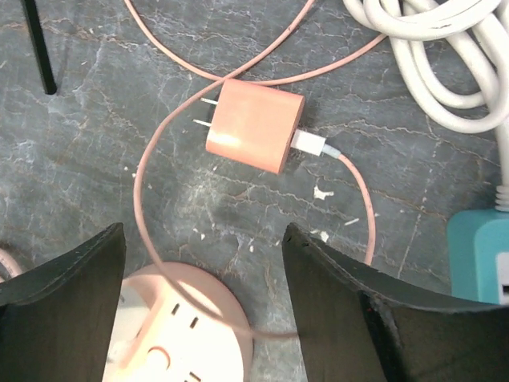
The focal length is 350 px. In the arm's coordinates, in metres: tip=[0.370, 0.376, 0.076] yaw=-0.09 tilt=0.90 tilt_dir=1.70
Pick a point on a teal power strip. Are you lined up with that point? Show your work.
Teal power strip: pixel (498, 241)
Going straight down, the gripper lands at: (233, 216)
Error right in the picture ≈ 0.122 m
Error up in the picture ≈ -0.006 m
Picture right, in the arm's axes = (cos(yaw), sin(yaw)) = (cos(-0.09), sin(-0.09)) = (0.996, -0.090)
Picture up, in the arm's axes = (-sin(yaw), cos(yaw)) = (0.090, 0.996)
Move = error right · picture right + error up · picture up = 0.122 · (0.996, -0.090) + (-0.006) · (0.090, 0.996) = (0.121, -0.017) m
Goal = tip + move = (0.370, 0.376) + (0.121, -0.017) = (0.491, 0.359) m
Length of the move = √(0.121² + (-0.017)²) = 0.122 m
Lined up (within 0.02 m)? 0.122 ≥ 0.02, so no
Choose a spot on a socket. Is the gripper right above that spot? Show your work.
Socket: pixel (187, 349)
Going straight down, the gripper lands at: (233, 216)
Error right in the picture ≈ -0.022 m
Error up in the picture ≈ -0.072 m
Picture right, in the arm's axes = (cos(yaw), sin(yaw)) = (cos(-0.09), sin(-0.09)) = (0.996, -0.090)
Picture up, in the arm's axes = (-sin(yaw), cos(yaw)) = (0.090, 0.996)
Move = error right · picture right + error up · picture up = -0.022 · (0.996, -0.090) + (-0.072) · (0.090, 0.996) = (-0.028, -0.070) m
Goal = tip + move = (0.370, 0.376) + (-0.028, -0.070) = (0.342, 0.306) m
Length of the move = √((-0.028)² + (-0.070)²) = 0.075 m
Lined up (within 0.02 m)? 0.075 ≥ 0.02, so no
